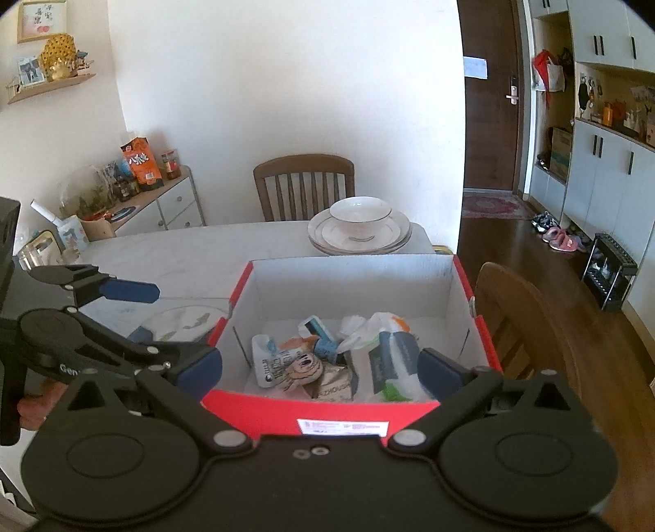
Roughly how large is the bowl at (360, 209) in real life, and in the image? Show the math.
Physical size ≈ 11.5 cm
Opposite edges: (329, 209), (391, 209)
Apparent size = 391 - 329 = 62 px
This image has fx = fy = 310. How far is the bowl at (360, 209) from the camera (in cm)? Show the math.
Distance from the camera = focal length * physical size / apparent size = 310 * 11.5 / 62 = 57.5 cm
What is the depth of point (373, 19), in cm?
85.1
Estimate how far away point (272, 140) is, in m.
1.220
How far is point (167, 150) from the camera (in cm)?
127.9
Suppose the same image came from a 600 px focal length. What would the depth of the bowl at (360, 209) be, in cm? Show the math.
Distance from the camera = focal length * physical size / apparent size = 600 * 11.5 / 62 = 111.3 cm
